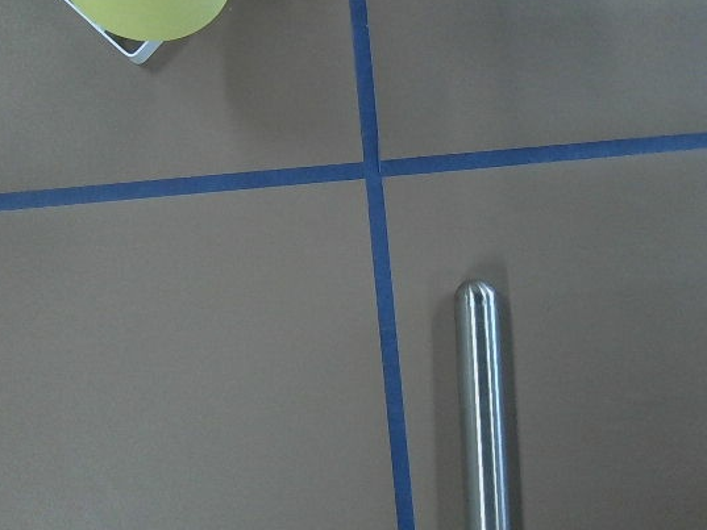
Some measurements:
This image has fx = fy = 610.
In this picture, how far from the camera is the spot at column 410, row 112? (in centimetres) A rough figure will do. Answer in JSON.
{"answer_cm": 36}
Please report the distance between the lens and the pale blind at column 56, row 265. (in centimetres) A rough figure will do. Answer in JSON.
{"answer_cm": null}
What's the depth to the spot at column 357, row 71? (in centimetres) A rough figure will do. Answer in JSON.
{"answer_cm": 36}
